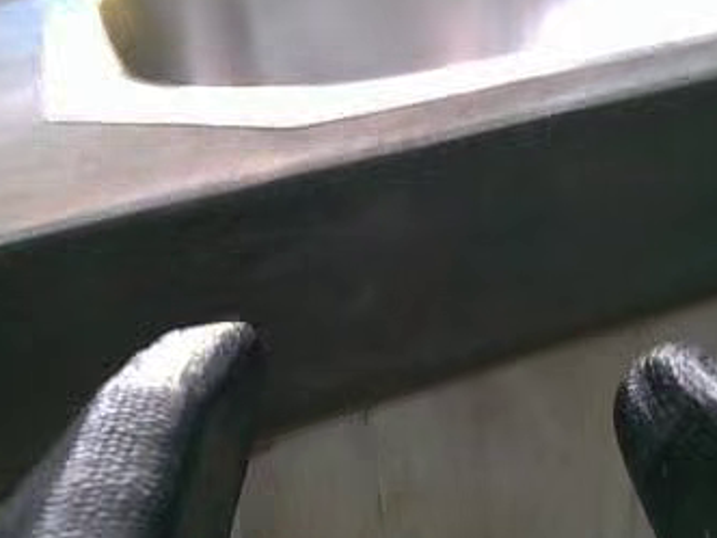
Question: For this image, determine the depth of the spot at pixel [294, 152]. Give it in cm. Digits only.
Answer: 24.8

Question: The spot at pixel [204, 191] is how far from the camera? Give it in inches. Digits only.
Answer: 9.1

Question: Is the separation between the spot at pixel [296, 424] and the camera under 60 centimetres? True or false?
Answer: True.

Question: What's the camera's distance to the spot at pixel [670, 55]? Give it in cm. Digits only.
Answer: 28.0

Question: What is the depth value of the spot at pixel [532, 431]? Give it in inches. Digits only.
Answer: 13.0

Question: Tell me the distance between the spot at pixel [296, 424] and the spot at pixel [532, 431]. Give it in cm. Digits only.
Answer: 10.1

